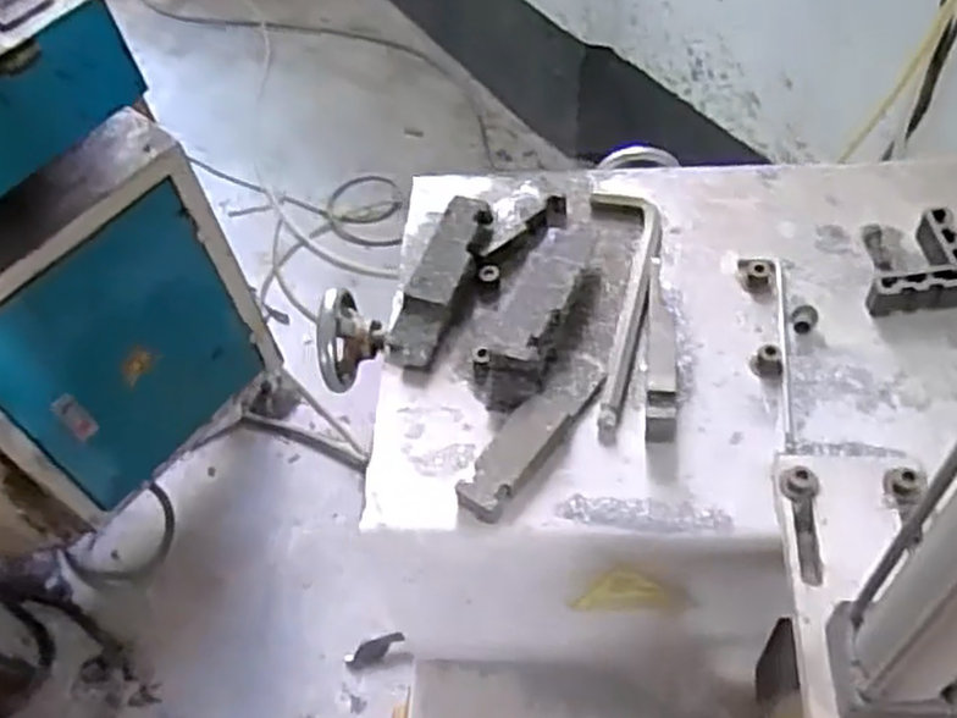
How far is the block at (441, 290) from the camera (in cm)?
53.9
